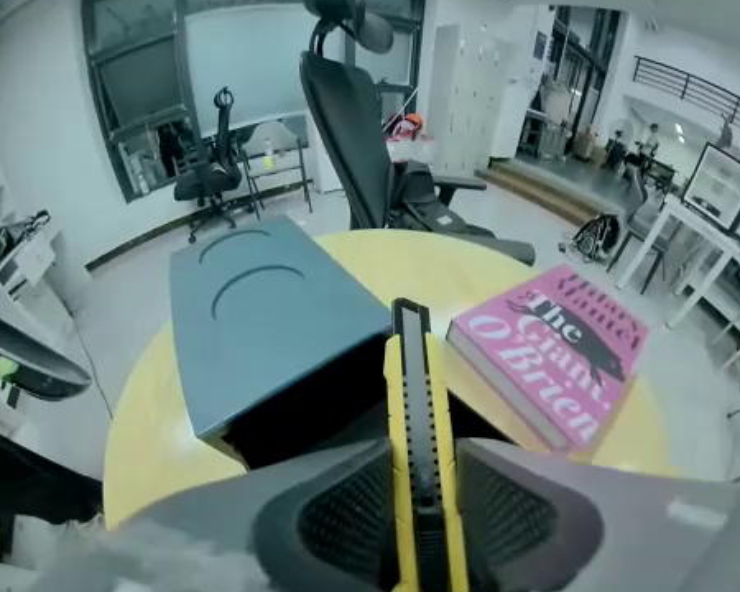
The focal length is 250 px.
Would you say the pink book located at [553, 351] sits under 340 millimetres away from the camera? yes
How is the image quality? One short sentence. The image is somewhat soft, with wide-angle distortion and a cool tint.
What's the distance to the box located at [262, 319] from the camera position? 180 millimetres
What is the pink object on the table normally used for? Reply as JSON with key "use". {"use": "reading"}
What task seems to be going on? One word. Grasping
